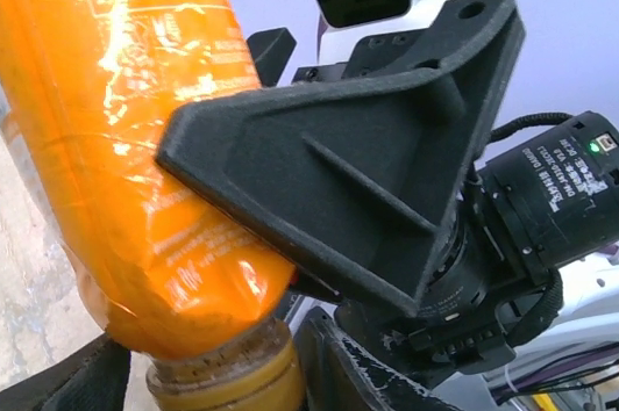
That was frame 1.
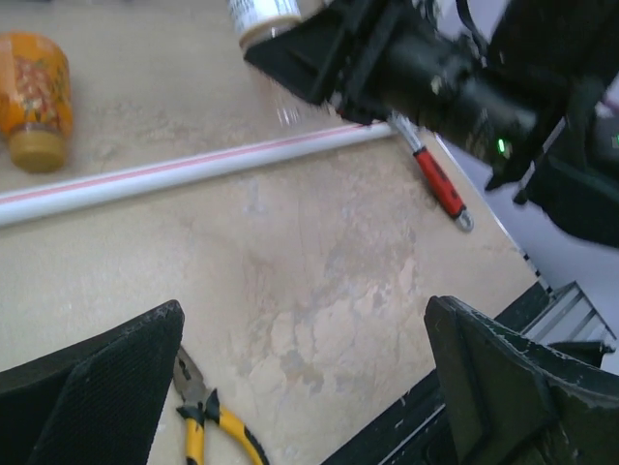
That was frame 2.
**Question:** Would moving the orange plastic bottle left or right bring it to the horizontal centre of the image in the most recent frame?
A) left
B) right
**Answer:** B

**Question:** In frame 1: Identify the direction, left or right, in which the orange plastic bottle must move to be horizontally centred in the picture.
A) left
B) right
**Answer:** B

